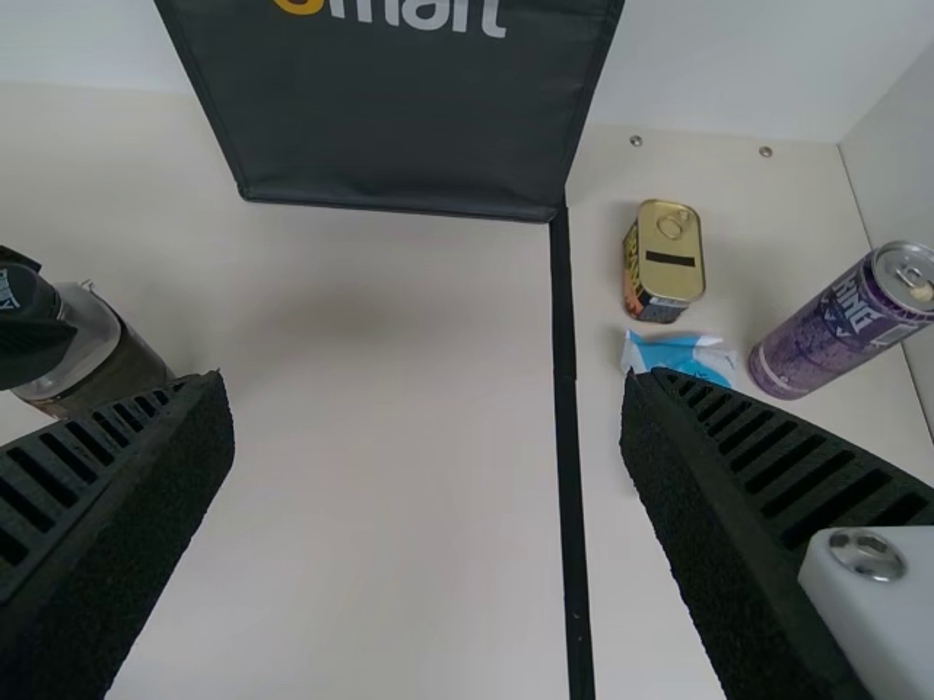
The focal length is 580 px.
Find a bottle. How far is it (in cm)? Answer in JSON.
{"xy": [73, 358], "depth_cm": 30.6}
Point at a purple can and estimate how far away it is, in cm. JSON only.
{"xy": [880, 302], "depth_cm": 35.3}
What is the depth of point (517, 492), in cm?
43.0
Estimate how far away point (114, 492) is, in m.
0.077
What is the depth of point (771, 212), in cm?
56.6
